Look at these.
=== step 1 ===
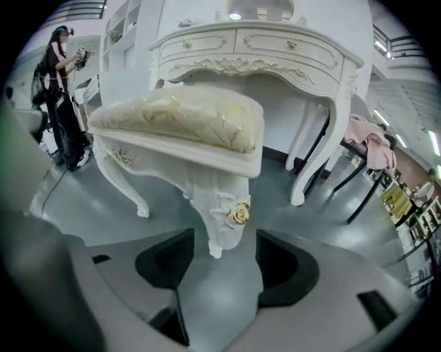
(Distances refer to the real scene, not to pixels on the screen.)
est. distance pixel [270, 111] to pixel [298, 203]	672 mm
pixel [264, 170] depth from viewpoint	776 mm
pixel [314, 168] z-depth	384 mm
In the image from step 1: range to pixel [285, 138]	737 mm
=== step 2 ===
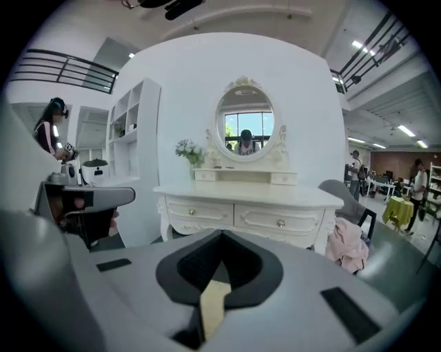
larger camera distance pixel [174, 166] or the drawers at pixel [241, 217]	pixel [174, 166]
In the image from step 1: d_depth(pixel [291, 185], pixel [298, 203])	136 mm
